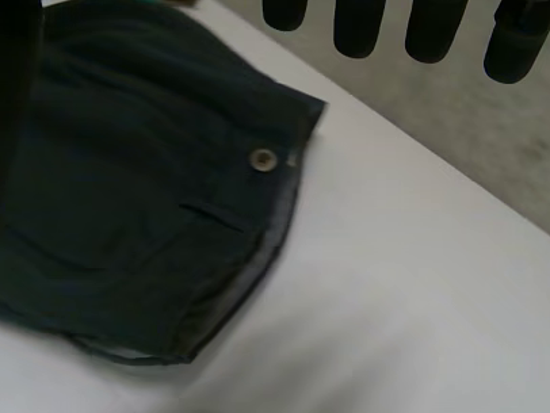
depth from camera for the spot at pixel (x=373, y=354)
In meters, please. 0.317 meters
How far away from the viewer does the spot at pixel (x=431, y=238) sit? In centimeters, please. 46.7 centimeters
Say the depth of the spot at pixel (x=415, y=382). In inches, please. 12.3 inches
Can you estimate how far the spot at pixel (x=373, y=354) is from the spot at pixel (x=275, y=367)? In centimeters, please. 7.1 centimeters
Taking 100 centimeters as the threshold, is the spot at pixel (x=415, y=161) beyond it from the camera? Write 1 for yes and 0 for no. 0
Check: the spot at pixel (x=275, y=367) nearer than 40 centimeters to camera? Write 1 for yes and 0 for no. 1
